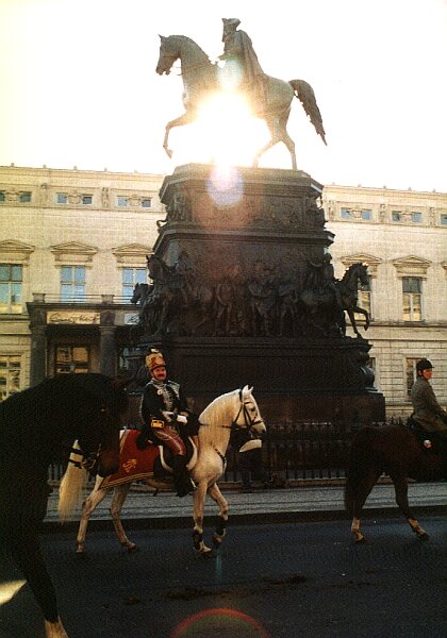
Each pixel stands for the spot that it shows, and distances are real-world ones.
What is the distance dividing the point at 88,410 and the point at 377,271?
48594mm

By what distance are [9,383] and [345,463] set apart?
35.6 meters

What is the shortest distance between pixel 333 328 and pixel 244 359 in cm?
274

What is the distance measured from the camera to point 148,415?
25.5ft

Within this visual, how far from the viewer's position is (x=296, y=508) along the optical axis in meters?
10.7

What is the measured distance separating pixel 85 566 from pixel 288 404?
9270 millimetres

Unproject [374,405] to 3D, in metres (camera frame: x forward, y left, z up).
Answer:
(16.61, -3.68, -2.12)

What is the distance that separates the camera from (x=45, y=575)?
4305mm

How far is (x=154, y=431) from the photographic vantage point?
7.64 m

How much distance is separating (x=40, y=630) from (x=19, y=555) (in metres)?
1.12

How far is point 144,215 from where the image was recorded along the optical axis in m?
50.5

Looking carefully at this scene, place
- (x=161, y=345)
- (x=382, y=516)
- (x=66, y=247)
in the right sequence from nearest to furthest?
(x=382, y=516) < (x=161, y=345) < (x=66, y=247)

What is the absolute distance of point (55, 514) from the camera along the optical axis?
1090 centimetres

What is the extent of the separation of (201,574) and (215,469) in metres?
1.37

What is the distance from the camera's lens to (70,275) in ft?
162

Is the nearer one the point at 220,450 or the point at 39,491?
the point at 39,491

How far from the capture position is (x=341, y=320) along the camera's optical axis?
706 inches

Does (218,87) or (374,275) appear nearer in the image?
(218,87)

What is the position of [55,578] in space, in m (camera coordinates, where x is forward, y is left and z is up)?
(6.75, 1.66, -2.58)

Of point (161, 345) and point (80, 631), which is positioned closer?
point (80, 631)

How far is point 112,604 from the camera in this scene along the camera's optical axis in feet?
18.7

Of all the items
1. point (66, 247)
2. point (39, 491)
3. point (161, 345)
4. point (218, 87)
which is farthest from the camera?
point (66, 247)

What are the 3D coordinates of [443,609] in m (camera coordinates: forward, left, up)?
(5.39, -1.74, -2.31)
